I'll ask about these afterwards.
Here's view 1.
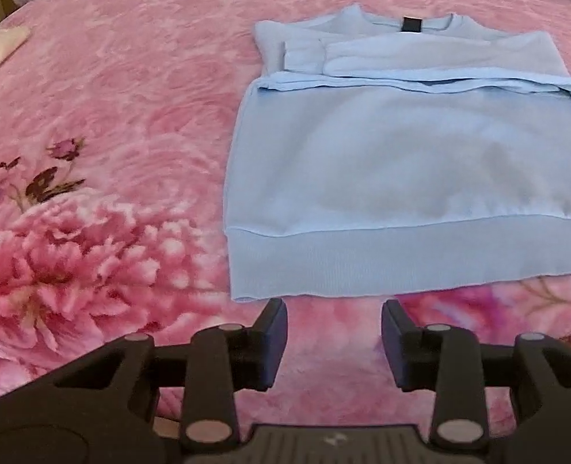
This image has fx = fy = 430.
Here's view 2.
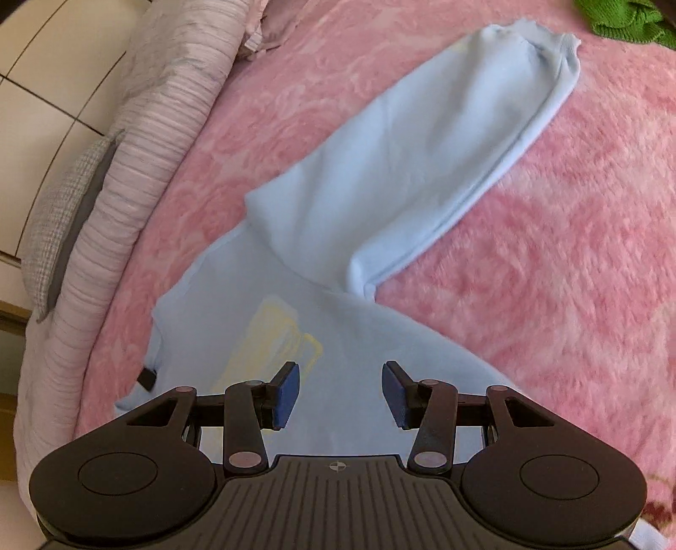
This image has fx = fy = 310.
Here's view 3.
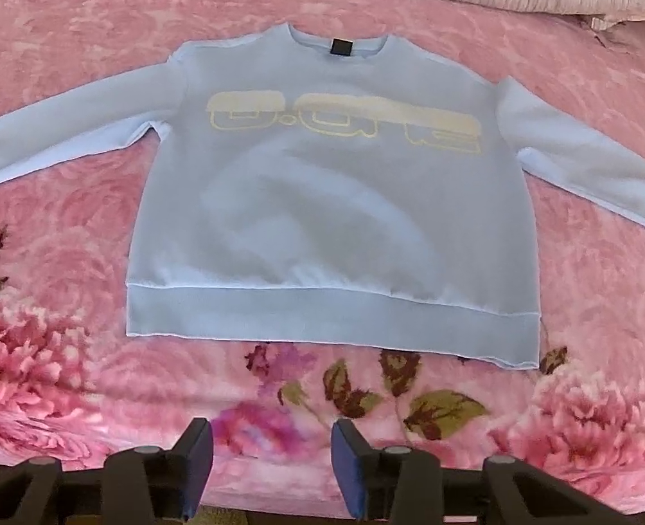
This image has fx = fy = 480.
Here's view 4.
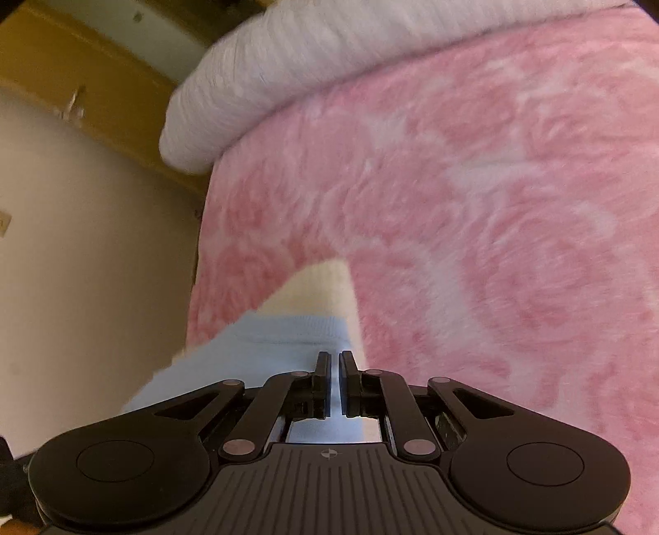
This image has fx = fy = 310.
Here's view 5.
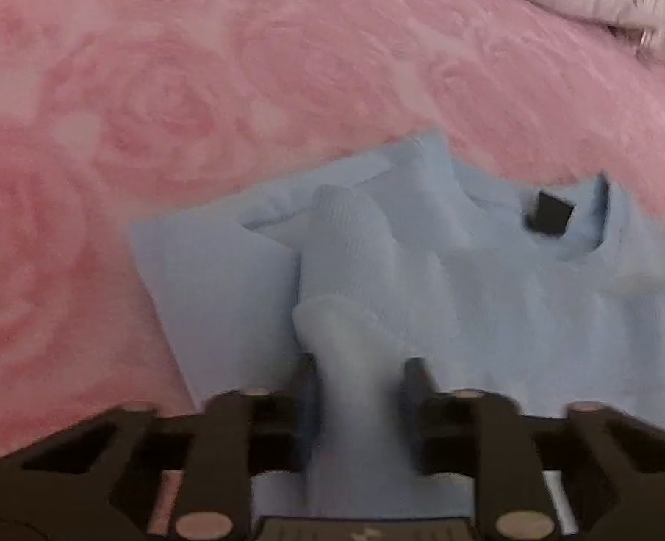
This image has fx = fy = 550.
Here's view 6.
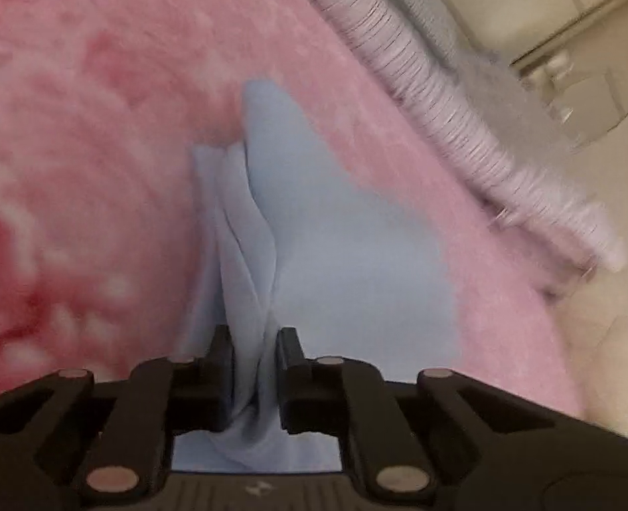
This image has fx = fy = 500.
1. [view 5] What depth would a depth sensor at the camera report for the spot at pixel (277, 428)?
9.7 centimetres
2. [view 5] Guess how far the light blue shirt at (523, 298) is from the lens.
23.0 centimetres
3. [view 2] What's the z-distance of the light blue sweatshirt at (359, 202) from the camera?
27.0 centimetres
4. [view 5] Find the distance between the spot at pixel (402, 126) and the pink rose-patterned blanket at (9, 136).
22.8 centimetres
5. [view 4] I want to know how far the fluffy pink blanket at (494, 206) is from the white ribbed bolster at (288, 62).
32.5 centimetres
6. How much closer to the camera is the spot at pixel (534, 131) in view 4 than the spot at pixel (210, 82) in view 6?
13.0 centimetres
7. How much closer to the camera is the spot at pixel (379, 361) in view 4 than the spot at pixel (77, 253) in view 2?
17.5 centimetres
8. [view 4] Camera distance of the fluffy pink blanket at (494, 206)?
22.7 centimetres
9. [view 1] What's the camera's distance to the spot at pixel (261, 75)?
49.8 centimetres
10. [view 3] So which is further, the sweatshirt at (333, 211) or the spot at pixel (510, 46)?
The spot at pixel (510, 46)
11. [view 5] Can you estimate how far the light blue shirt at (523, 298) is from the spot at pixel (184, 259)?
14.3 centimetres
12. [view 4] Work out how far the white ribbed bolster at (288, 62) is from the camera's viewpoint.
34.1 centimetres
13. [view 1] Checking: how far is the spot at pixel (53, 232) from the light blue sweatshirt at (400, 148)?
30.7 centimetres
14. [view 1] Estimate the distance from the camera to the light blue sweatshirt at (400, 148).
36.6 centimetres
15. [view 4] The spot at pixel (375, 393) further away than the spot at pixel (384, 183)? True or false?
False
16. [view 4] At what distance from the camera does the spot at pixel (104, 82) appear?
86.9 centimetres
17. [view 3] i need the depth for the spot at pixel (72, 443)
41.6 centimetres
